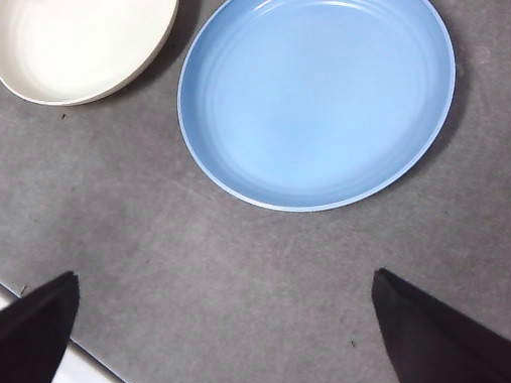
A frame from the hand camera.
Q1. gripper-frame offset to the blue plate at (316,81)? No need to be exact.
A1. 3 in to the right, 1 in up and 10 in forward from the fingertips.

Q2. gripper-frame offset to the white plate at (75,31)? No need to be exact.
A2. 6 in to the left, 2 in up and 14 in forward from the fingertips.

